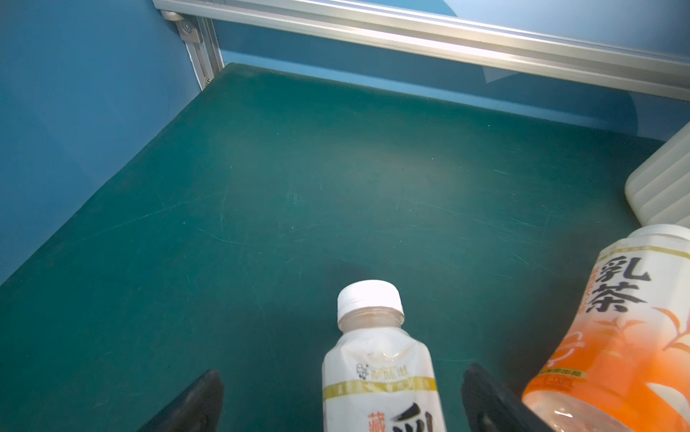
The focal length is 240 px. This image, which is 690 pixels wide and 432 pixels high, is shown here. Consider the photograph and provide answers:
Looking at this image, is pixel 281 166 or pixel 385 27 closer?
pixel 281 166

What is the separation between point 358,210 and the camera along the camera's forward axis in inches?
8.84

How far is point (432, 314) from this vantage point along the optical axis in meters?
0.177

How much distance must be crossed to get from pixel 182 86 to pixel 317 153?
21.9 cm

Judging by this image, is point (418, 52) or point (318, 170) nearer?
point (318, 170)

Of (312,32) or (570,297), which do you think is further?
(312,32)

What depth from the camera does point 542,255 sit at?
214 mm

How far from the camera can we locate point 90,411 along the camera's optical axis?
0.131 metres

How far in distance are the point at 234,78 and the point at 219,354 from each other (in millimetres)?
344

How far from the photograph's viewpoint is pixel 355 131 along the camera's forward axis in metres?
0.294

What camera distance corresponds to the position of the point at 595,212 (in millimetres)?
250

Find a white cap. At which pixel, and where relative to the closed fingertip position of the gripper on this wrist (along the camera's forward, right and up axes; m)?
(370, 297), offset (0.044, 0.018, 0.017)

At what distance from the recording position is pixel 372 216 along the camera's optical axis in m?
0.222

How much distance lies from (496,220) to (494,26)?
0.721 ft

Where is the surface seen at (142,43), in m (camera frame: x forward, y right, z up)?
(0.273, -0.224, 0.201)

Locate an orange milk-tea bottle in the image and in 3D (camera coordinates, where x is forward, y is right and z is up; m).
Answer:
(616, 336), at (0.128, 0.147, -0.051)

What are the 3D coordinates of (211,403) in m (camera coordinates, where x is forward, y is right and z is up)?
(0.083, -0.045, -0.054)

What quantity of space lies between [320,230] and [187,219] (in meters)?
0.113

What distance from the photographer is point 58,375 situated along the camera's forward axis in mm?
139
